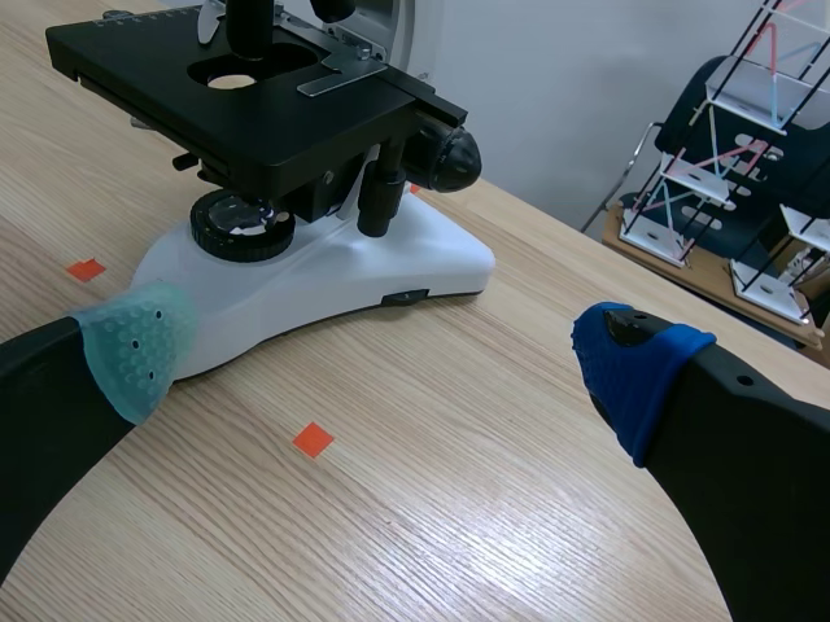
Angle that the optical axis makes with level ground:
45°
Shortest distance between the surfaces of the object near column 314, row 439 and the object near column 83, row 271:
0.195 m
